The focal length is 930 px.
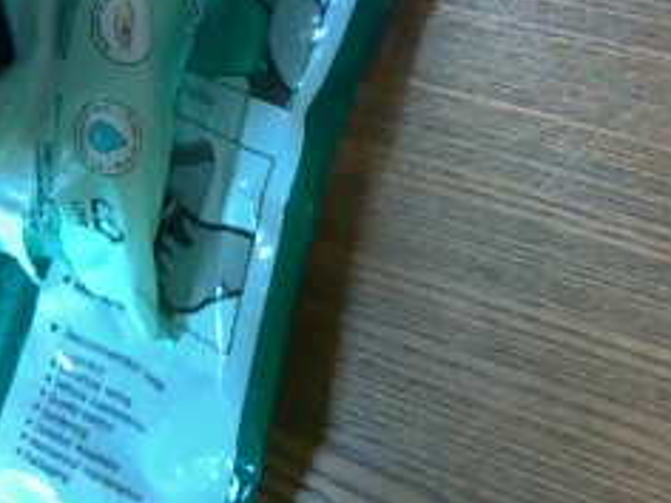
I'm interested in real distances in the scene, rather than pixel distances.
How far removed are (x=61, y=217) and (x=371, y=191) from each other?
5.9 centimetres

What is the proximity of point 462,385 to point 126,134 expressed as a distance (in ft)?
0.254

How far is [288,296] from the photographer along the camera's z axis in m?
0.181

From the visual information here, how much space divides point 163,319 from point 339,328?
0.115 ft

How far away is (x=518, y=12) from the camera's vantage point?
0.558 feet

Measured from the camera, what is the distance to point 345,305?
185mm

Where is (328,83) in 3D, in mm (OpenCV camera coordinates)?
(-1, -30, 173)

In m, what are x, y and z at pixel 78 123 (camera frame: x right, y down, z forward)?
(-0.046, -0.023, 0.179)

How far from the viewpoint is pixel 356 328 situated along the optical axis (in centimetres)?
18.4

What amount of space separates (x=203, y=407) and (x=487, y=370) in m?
0.057

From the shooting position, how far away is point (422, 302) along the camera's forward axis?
178mm

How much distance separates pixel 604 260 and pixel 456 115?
0.129 ft

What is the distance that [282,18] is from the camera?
0.172 metres

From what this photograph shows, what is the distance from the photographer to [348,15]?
0.169 m

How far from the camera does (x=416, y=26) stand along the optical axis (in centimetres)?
17.9

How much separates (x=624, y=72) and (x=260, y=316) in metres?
0.080

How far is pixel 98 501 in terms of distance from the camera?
200mm

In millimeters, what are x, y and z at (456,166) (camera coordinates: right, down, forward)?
(23, -16, 175)
